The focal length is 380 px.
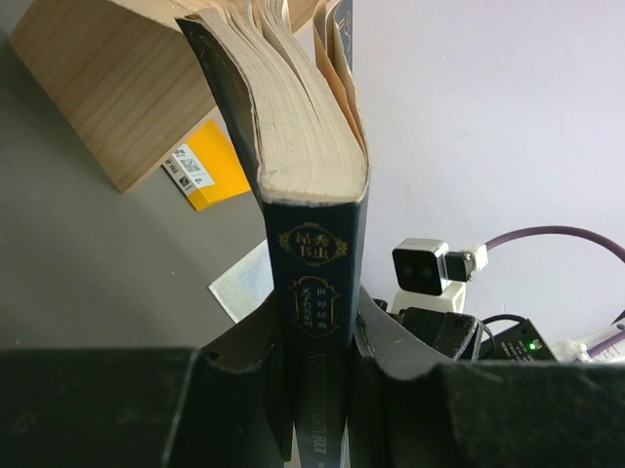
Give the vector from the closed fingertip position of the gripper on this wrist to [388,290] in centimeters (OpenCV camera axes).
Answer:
(14.8, 9.8, 65.6)

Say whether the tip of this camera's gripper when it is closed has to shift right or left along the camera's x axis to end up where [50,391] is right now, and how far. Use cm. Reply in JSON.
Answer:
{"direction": "left", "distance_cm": 2.4}

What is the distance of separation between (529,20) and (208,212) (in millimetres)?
584

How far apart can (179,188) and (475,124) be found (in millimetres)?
505

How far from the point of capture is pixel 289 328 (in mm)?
82

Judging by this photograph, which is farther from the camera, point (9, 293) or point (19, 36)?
point (19, 36)

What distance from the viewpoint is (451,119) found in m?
0.670

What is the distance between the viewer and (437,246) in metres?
0.308

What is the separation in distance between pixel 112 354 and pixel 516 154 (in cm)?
75.1

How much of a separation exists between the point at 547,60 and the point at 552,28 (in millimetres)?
47

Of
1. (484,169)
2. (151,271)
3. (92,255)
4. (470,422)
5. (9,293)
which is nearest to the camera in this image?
(470,422)

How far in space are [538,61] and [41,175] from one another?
27.88 inches

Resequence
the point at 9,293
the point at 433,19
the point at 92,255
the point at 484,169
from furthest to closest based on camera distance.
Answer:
1. the point at 484,169
2. the point at 433,19
3. the point at 92,255
4. the point at 9,293

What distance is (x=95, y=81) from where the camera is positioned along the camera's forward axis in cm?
38.3

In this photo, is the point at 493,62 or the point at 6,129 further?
the point at 493,62

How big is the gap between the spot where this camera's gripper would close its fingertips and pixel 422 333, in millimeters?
162

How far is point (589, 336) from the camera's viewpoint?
404mm

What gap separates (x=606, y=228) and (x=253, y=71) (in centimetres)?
81.0

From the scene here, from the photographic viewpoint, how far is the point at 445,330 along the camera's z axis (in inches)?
10.55

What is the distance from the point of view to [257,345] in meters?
0.080

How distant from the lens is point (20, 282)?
0.896 feet

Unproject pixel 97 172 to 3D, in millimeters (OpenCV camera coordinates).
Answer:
(-232, -66, 398)

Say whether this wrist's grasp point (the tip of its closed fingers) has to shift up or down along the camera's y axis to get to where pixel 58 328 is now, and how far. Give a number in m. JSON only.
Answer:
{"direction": "down", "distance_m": 0.049}

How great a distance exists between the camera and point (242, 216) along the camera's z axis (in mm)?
599

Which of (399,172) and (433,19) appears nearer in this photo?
(433,19)

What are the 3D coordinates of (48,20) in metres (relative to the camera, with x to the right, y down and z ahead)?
(-0.270, -0.215, 0.379)

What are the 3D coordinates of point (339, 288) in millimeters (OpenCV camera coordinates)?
(4, 10, 73)
